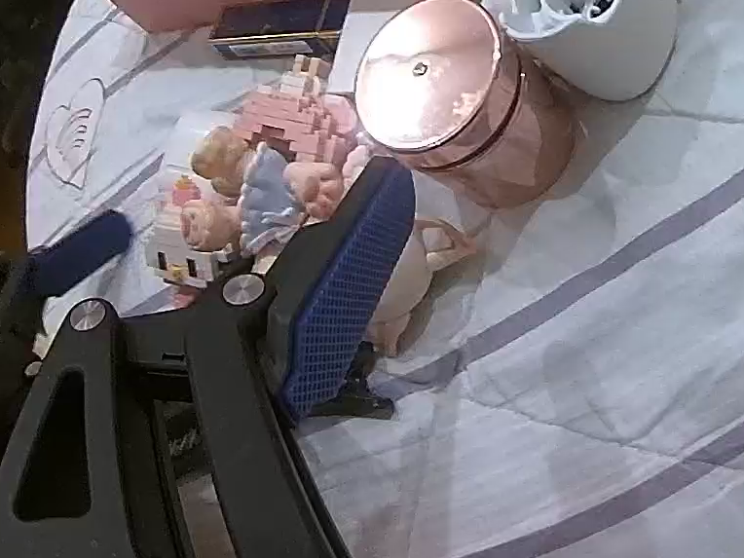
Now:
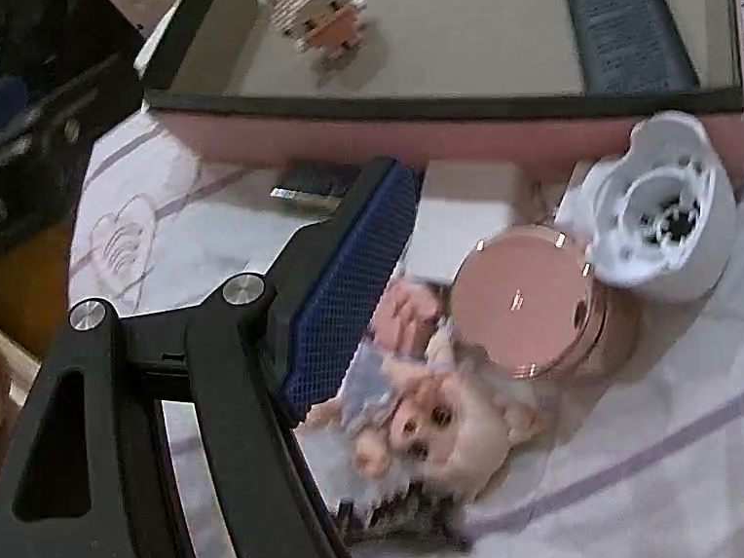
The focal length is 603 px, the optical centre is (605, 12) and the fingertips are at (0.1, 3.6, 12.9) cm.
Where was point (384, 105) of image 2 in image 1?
out of view
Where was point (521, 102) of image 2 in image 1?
out of view
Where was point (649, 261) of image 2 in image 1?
[571, 29]
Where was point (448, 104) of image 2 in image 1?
out of view
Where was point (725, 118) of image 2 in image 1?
out of view
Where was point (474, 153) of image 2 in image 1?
out of view
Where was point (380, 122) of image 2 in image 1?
out of view
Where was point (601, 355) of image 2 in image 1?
[532, 164]
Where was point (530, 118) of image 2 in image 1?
out of view
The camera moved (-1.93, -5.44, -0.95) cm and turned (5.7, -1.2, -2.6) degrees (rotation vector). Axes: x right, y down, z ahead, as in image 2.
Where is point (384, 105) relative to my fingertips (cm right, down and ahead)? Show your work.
Match in image 1: out of view, so can't triangulate
Estimated depth ≈ 20.2 cm
Right of the camera ≈ -7.9 cm
Down from the camera ≈ 3.3 cm
From the fingertips = (right, down, depth) - fingertips = (-7.9, 3.3, 20.2) - (0.1, 3.6, 12.9) = (-8.0, -0.3, 7.3) cm
Between the fingers? no
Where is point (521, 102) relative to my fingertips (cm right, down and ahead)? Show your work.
Match in image 1: out of view, so can't triangulate
Estimated depth ≈ 19.1 cm
Right of the camera = (x - centre x) · depth / focal length = (521 - 605) · 19.1 / 603 = -2.7 cm
Down from the camera = (y - centre y) · depth / focal length = (102 - 12) · 19.1 / 603 = 2.9 cm
From the fingertips = (right, down, depth) - fingertips = (-2.7, 2.9, 19.1) - (0.1, 3.6, 12.9) = (-2.8, -0.7, 6.2) cm
Between the fingers? no
